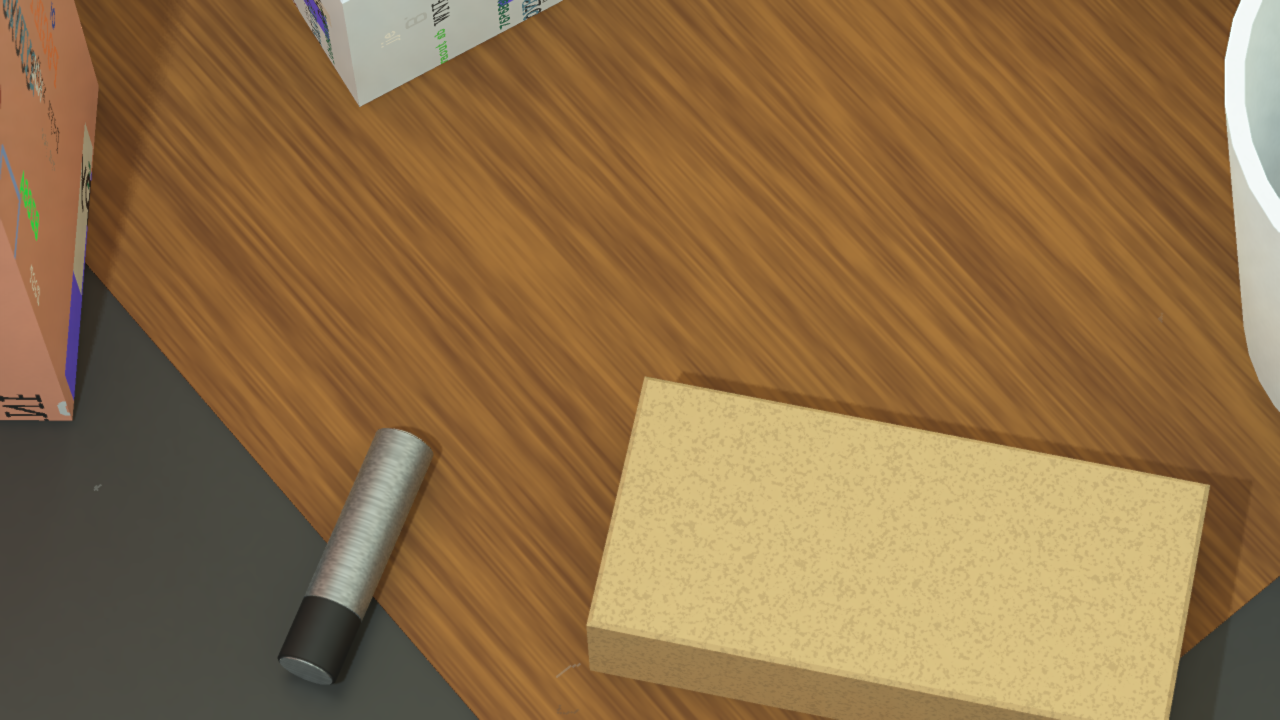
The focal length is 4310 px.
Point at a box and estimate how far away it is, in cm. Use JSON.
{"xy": [888, 568], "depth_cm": 70.2}
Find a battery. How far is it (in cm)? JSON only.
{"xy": [355, 556], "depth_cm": 71.9}
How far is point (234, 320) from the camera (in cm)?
74.8
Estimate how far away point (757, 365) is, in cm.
74.3
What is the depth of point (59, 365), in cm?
72.5
